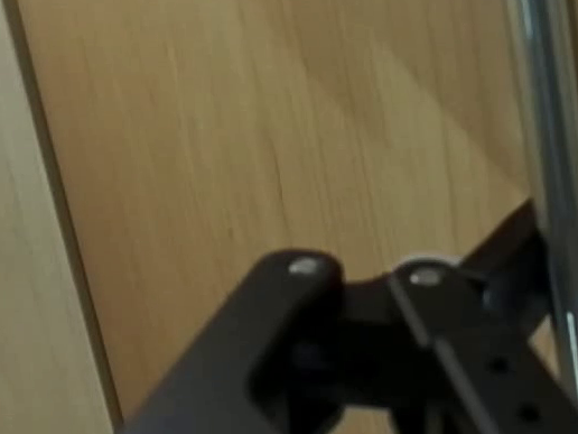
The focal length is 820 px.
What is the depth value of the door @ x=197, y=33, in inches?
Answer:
17.1 inches.
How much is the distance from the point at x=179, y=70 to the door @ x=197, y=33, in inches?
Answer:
0.9 inches.
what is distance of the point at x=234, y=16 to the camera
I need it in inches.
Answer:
17.0 inches.
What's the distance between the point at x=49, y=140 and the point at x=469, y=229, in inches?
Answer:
9.0 inches.
